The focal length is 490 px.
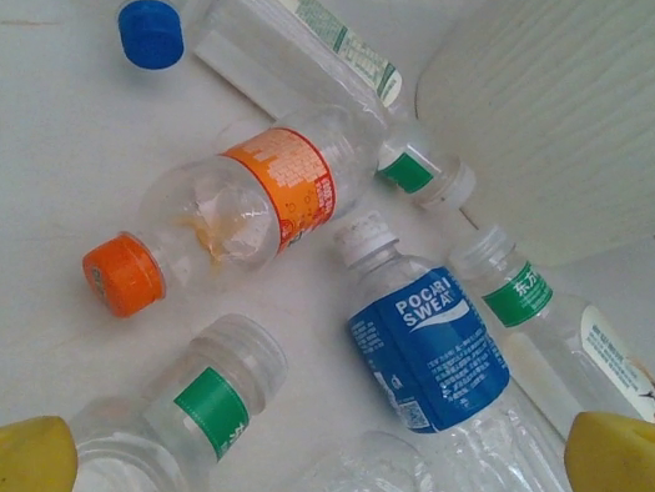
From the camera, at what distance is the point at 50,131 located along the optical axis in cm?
22.8

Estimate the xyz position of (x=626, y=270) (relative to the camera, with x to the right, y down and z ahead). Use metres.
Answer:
(0.311, 0.026, 0.517)

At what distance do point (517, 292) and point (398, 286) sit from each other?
10.9 cm

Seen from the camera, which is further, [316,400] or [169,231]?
[316,400]

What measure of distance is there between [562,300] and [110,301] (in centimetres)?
27.4

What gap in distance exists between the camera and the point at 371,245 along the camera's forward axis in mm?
259

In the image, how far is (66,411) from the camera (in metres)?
0.186

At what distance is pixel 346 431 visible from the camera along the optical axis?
9.93 inches

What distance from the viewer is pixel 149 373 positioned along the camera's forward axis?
8.21 inches

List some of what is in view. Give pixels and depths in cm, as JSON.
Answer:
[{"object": "blue bottle", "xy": [428, 347], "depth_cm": 23.5}, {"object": "orange bottle", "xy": [278, 197], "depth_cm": 21.6}]

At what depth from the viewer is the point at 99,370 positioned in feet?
0.650

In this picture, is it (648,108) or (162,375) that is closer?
(162,375)

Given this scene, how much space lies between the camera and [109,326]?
20.8 cm

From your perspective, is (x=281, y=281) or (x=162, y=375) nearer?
(x=162, y=375)

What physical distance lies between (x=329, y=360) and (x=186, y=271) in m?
0.102

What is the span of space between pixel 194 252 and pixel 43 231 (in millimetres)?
71

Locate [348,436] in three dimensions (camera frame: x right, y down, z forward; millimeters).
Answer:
(11, 99, 252)

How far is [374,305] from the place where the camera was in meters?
0.245
